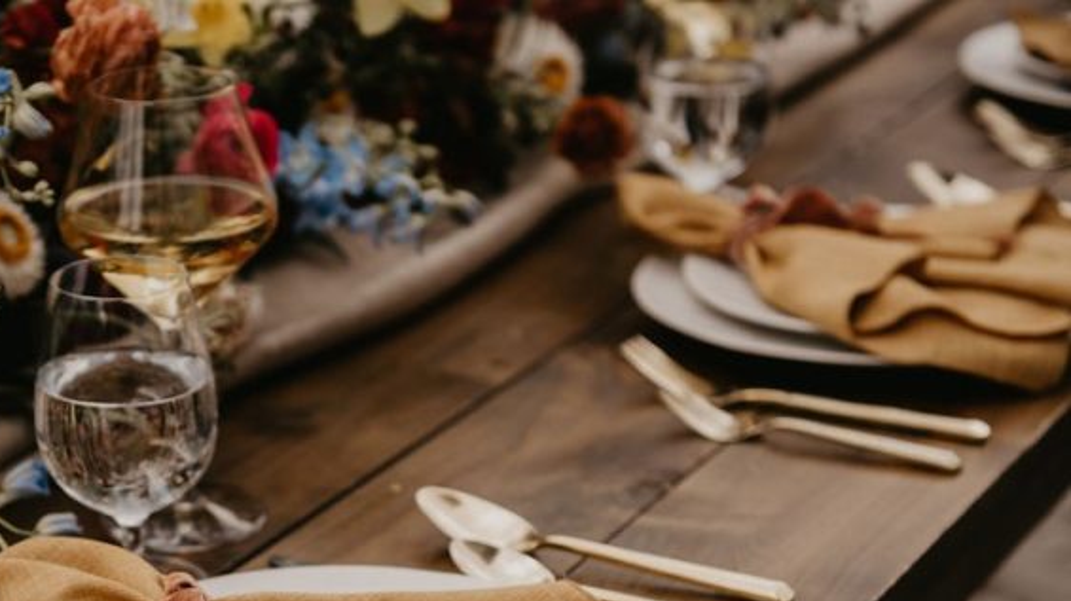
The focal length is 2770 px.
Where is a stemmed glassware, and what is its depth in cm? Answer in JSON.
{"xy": [177, 213], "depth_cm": 133.5}
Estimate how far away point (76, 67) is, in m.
1.309
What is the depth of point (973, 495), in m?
1.348
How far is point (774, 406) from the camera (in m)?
1.456
